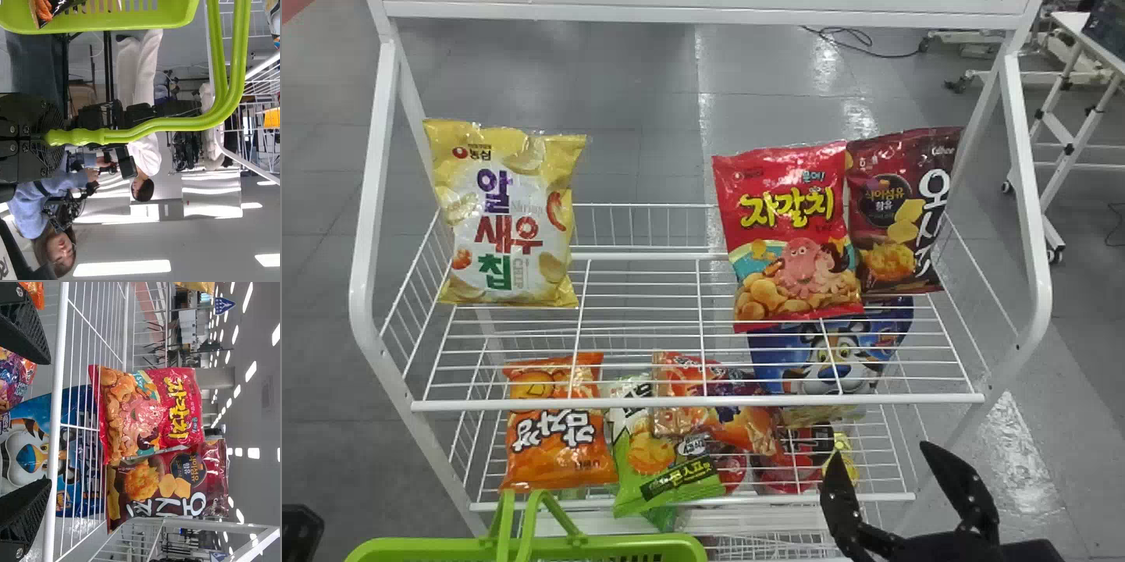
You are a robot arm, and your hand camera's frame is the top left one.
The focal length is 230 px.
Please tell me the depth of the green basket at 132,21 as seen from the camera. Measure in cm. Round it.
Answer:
39 centimetres.
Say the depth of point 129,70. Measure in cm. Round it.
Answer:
174 centimetres.
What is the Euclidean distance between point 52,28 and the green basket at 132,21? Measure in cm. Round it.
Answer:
14 centimetres.
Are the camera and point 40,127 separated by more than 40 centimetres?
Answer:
No.
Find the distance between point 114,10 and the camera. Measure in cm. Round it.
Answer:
39 centimetres.
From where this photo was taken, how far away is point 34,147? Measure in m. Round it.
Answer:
0.16 metres.
